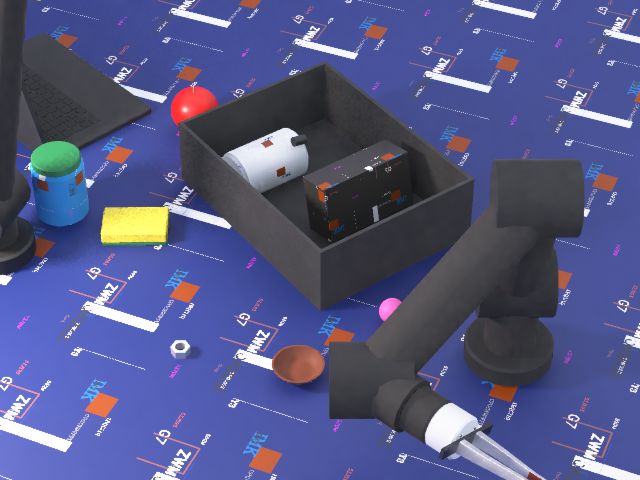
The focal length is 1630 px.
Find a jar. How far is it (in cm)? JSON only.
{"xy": [269, 160], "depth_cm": 267.8}
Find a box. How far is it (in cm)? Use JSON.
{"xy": [358, 190], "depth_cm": 260.6}
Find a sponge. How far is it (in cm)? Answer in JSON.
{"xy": [135, 226], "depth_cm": 263.0}
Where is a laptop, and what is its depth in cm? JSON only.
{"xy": [69, 98], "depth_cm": 291.4}
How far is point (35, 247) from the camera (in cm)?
261.5
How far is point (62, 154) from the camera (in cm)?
262.1
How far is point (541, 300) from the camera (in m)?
2.302
